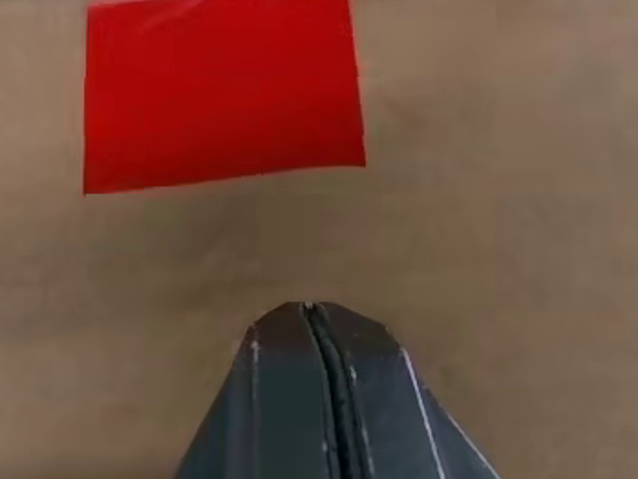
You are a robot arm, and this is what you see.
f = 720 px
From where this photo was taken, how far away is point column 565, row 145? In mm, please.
approximately 116 mm
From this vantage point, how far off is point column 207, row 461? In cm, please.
approximately 6.5 cm
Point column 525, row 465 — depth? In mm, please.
approximately 97 mm
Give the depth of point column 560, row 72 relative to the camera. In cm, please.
approximately 11.9 cm
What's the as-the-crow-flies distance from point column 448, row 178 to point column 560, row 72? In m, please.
approximately 0.026 m
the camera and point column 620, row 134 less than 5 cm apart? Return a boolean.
false
